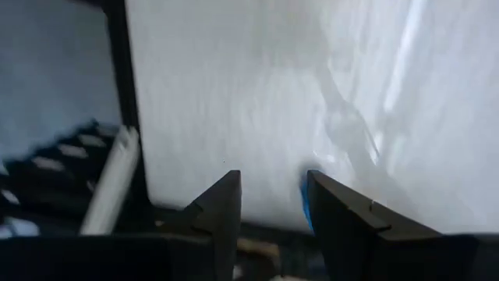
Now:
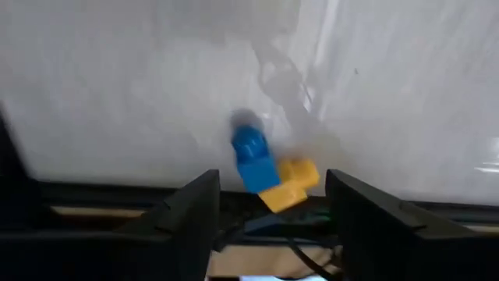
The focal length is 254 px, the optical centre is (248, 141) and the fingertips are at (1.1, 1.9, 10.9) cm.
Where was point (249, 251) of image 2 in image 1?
out of view
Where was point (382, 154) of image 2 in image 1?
[447, 208]
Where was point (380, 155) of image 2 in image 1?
[446, 208]
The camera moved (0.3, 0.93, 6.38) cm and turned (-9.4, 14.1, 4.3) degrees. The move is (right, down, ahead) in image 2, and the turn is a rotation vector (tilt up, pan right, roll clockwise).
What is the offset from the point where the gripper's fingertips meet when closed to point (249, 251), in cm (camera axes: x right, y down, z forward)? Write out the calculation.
In image 1: out of view, so can't triangulate
Estimated depth ≈ 33.8 cm
Right of the camera ≈ 0.1 cm
Down from the camera ≈ 14.8 cm
From the fingertips = (right, down, depth) - fingertips = (0.1, 14.8, 33.8) - (1.1, 1.9, 10.9) = (-1.0, 12.9, 22.9) cm
Is that point where the fingertips would close? no
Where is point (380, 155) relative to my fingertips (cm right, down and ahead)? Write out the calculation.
In image 1: (446, 208)
Lens distortion: too large to triangulate
Estimated depth ≈ 26.7 cm
Right of the camera ≈ 14.1 cm
Down from the camera ≈ 1.6 cm
From the fingertips = (right, down, depth) - fingertips = (14.1, 1.6, 26.7) - (1.1, 1.9, 10.9) = (13.0, -0.3, 15.8) cm
Is that point where the fingertips would close? no
